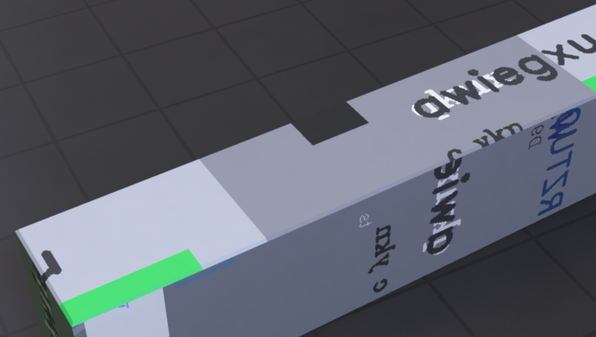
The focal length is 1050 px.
**Question:** what depth is pixel [495, 19] at
**Answer:** about 42.4 cm

**Question:** what depth is pixel [147, 276] at
**Answer:** about 25.7 cm

**Question:** what depth is pixel [297, 197] at
**Answer:** about 27.9 cm

